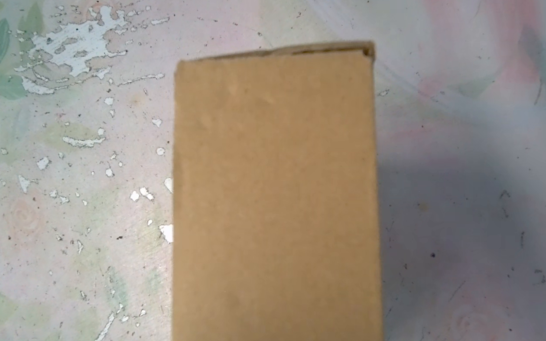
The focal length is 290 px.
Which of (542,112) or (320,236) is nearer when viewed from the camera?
(320,236)

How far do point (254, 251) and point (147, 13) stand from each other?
0.272 meters

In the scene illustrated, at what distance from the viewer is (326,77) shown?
0.069 metres

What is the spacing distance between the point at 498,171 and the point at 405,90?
0.085 metres

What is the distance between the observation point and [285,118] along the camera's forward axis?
0.226 feet

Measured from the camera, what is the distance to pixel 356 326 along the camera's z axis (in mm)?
61

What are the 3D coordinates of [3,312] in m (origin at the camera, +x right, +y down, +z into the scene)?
(-0.235, 0.115, 0.240)

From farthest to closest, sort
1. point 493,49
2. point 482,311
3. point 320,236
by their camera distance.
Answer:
1. point 493,49
2. point 482,311
3. point 320,236

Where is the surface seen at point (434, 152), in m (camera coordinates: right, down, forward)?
(0.120, -0.011, 0.221)

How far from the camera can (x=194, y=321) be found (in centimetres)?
6.4

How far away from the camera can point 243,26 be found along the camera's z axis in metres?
0.255

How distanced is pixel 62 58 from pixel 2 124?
79mm

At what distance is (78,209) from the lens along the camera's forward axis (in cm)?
24.7

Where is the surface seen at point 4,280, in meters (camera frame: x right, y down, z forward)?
(-0.235, 0.091, 0.245)

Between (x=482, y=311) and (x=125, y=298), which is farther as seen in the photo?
(x=125, y=298)

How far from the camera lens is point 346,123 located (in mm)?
67

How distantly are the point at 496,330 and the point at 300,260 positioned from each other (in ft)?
0.711

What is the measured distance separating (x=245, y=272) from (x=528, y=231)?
9.18 inches

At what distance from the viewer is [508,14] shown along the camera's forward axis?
0.758ft

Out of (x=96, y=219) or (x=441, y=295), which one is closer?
(x=441, y=295)

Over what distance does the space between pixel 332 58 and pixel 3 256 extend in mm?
323

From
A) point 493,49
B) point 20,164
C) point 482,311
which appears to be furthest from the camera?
point 20,164

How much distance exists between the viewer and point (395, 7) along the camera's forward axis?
0.242 m
